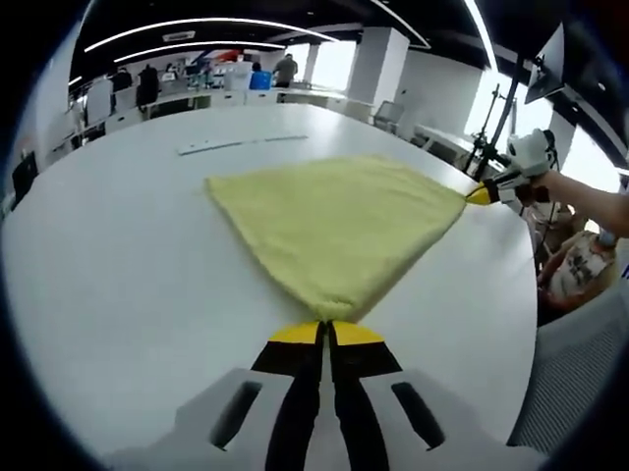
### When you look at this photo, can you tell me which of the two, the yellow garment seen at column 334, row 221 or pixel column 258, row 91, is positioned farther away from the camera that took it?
pixel column 258, row 91

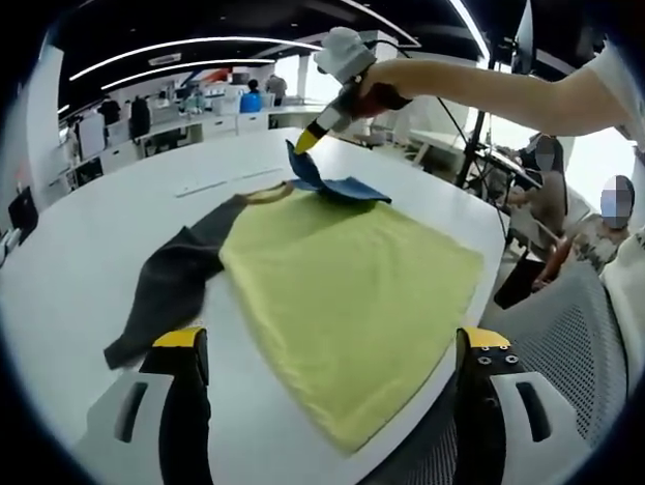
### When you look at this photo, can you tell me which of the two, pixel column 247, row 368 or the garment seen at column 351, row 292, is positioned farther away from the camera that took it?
garment seen at column 351, row 292

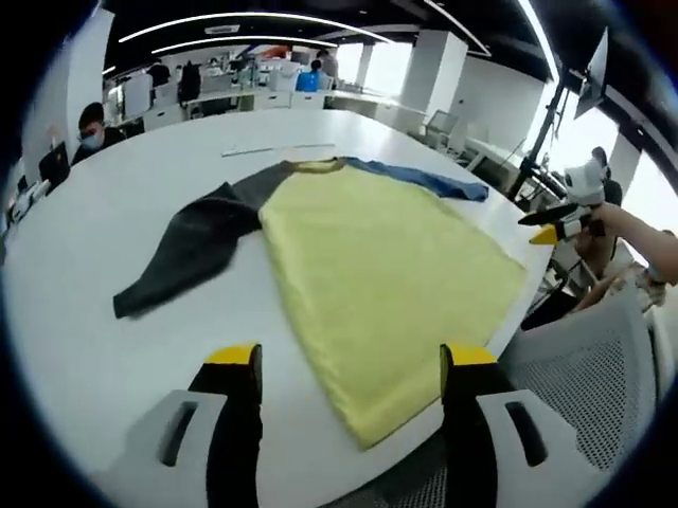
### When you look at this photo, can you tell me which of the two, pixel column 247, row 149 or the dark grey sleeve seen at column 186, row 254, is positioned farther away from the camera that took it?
pixel column 247, row 149

